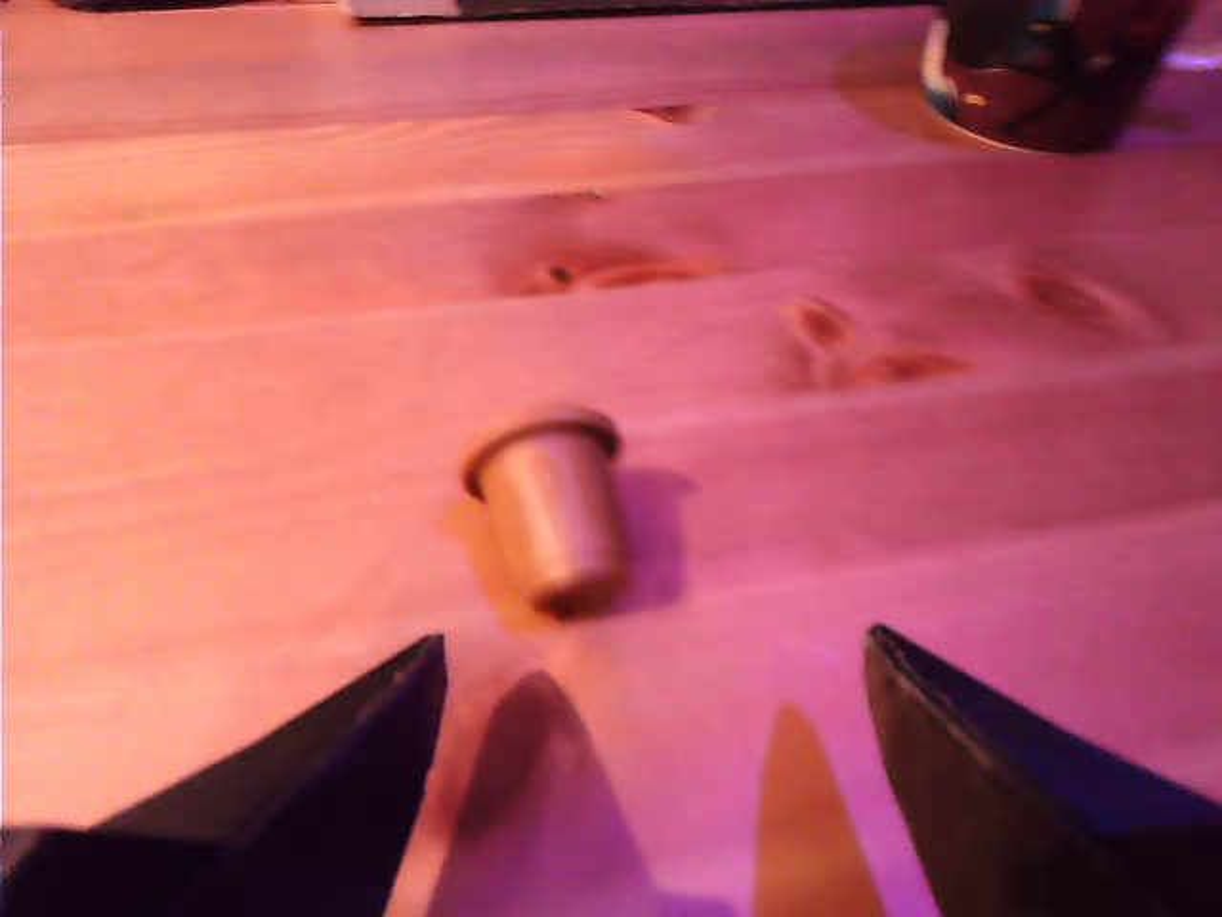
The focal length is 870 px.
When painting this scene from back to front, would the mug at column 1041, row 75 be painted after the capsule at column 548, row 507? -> no
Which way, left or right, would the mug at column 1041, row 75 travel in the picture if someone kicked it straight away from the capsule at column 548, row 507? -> right
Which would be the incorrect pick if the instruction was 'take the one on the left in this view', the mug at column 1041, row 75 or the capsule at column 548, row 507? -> the mug
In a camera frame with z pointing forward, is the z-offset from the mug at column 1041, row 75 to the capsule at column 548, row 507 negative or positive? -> negative
